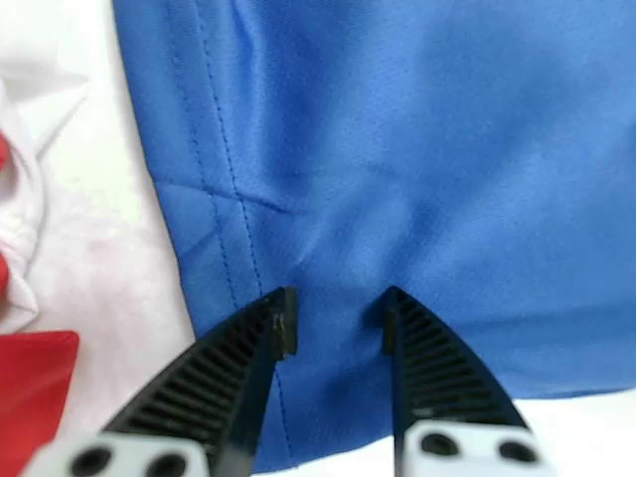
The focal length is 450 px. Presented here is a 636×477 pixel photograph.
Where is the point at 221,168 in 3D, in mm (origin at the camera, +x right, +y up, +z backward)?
(-25, 18, -117)

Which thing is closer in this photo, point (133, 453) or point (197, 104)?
point (133, 453)

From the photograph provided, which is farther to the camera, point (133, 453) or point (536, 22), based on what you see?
point (536, 22)

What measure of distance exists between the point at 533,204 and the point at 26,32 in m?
0.129

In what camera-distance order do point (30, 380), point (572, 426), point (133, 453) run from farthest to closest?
point (572, 426), point (30, 380), point (133, 453)

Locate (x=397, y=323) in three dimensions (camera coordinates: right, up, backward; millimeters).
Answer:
(19, -21, -109)

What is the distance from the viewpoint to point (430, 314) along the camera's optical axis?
0.109 metres

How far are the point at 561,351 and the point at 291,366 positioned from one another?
75mm

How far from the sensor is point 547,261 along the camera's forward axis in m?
0.122

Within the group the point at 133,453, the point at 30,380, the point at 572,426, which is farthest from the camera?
the point at 572,426

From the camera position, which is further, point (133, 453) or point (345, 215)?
point (345, 215)

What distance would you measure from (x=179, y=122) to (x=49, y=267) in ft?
0.194

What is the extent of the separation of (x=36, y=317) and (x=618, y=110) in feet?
0.564

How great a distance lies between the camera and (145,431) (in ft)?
0.263

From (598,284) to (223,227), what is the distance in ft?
0.337

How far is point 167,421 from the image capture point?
82 mm

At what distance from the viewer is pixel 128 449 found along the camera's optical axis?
0.072m

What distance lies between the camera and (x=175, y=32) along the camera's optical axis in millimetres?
112

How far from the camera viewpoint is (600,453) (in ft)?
0.434

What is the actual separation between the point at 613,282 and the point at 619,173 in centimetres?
2.9

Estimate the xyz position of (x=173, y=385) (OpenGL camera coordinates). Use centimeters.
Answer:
(-2.9, -3.0, -9.1)

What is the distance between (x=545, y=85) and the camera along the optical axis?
0.114 metres

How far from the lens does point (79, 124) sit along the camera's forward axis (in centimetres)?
12.1
